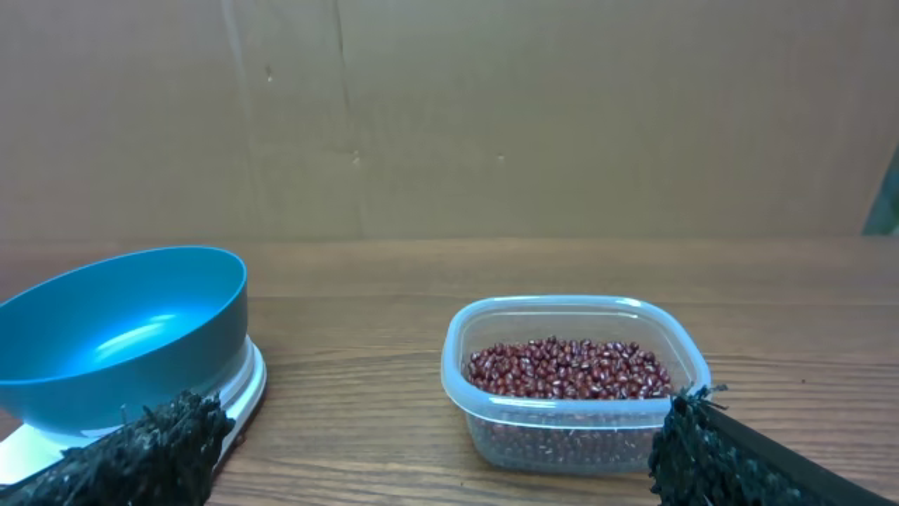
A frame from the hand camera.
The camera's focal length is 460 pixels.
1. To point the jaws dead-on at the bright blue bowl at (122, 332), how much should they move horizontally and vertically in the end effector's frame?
267mm left; 144mm down
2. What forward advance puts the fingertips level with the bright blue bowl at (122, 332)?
Roughly 237mm
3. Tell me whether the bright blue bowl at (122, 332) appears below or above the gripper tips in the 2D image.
Above
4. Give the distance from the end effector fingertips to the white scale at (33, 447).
Roughly 359mm
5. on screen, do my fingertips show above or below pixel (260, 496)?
Above
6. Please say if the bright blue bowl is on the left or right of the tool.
Left
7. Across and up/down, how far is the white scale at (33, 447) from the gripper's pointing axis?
277mm left; 174mm down
